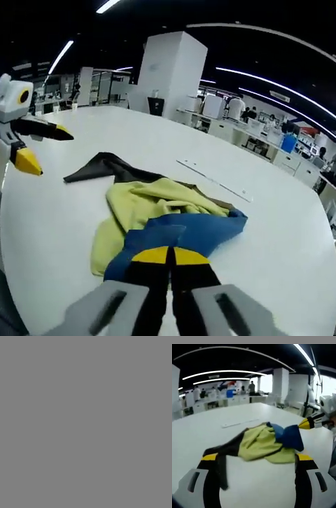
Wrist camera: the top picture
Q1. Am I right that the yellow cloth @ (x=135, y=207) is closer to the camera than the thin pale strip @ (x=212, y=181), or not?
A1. Yep.

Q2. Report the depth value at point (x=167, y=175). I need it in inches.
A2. About 16.9 inches.

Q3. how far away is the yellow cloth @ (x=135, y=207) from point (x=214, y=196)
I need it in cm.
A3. Close to 21.2 centimetres.

